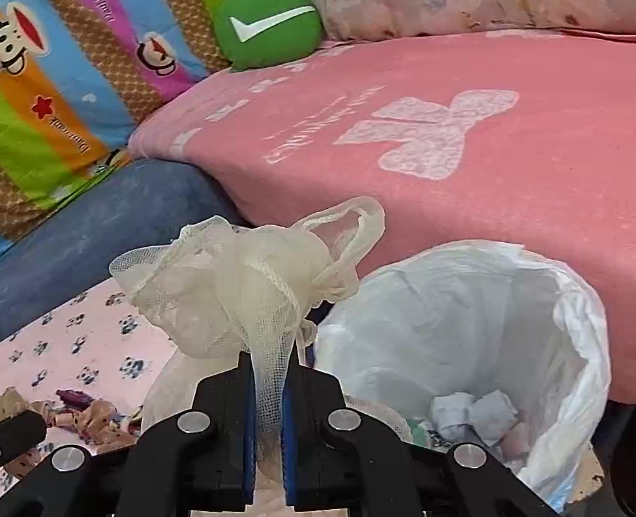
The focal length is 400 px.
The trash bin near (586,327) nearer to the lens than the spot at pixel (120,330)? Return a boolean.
true
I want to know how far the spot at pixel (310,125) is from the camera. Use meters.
roughly 0.684 meters
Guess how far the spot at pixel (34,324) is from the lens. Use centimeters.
roughly 56.4 centimeters
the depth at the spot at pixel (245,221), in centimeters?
roughly 91.0 centimeters
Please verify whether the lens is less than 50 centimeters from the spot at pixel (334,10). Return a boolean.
false
